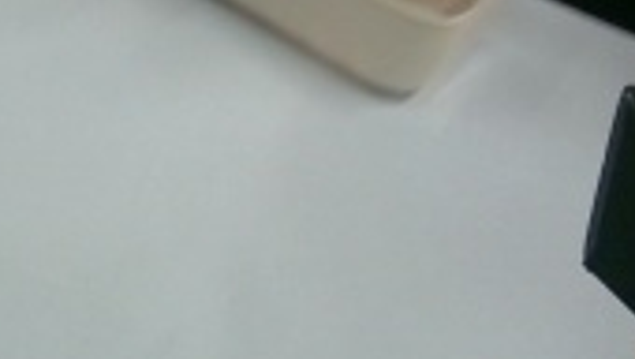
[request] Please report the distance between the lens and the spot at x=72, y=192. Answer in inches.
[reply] The spot at x=72, y=192 sits about 11.5 inches away.
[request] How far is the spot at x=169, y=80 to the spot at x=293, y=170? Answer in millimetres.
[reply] 71 millimetres
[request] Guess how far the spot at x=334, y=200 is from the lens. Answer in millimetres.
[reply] The camera is 344 millimetres from the spot at x=334, y=200.
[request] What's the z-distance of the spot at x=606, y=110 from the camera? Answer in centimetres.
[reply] Maybe 48.2 centimetres.
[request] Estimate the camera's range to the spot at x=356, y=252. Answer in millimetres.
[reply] The depth is 326 millimetres.
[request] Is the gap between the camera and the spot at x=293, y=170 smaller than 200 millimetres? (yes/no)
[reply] no
